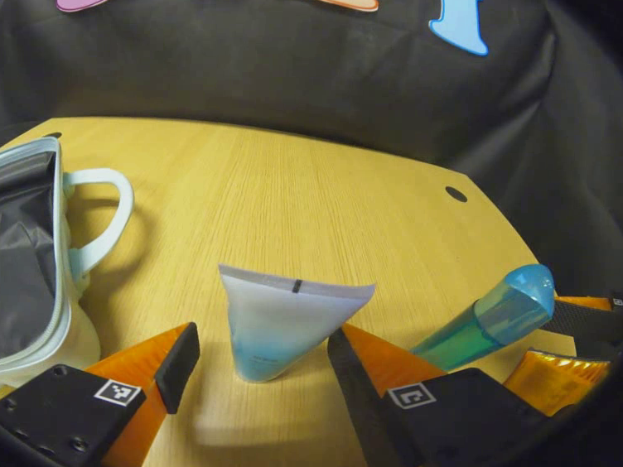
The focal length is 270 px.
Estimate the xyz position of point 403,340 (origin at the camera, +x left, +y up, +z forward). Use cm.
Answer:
(-8.1, -10.3, 20.0)

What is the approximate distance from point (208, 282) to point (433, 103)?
51.3 cm

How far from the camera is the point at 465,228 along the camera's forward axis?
0.377 meters

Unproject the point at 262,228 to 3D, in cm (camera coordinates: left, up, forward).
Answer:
(5.0, 0.6, 26.4)

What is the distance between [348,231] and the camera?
294 mm

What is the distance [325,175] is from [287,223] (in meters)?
0.144

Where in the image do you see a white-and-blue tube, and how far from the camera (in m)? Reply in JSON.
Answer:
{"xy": [282, 328], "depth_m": 0.089}

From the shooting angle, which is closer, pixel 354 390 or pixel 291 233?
pixel 354 390

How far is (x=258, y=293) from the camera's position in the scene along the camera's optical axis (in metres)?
0.077

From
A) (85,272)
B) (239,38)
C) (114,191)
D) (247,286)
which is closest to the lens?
(247,286)

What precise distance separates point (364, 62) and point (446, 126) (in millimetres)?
217

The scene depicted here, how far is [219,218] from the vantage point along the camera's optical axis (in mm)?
259

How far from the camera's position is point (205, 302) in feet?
0.605

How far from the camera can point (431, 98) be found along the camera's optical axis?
41.4 cm

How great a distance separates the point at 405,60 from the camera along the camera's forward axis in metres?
0.364

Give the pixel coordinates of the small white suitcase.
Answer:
[13, 282]

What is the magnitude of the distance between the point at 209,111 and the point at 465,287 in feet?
1.750

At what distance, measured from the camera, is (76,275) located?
123 mm

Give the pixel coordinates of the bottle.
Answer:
(485,320)

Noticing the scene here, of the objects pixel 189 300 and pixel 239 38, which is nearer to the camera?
pixel 189 300
